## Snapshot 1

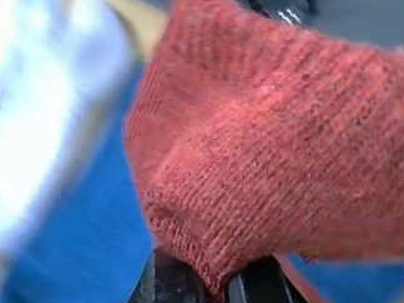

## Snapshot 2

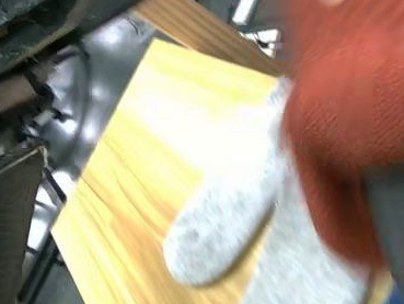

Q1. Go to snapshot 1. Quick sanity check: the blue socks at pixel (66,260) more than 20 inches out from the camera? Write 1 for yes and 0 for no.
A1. 0

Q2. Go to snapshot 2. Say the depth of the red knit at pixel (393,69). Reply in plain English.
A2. Looks like 3.0 inches.

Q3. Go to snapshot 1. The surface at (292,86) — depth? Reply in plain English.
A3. The camera is 2.9 inches from the surface at (292,86).

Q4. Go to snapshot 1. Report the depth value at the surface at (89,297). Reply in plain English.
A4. I'd estimate 9.0 inches.

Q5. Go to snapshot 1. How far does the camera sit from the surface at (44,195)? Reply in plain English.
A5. Its depth is about 10.2 inches.

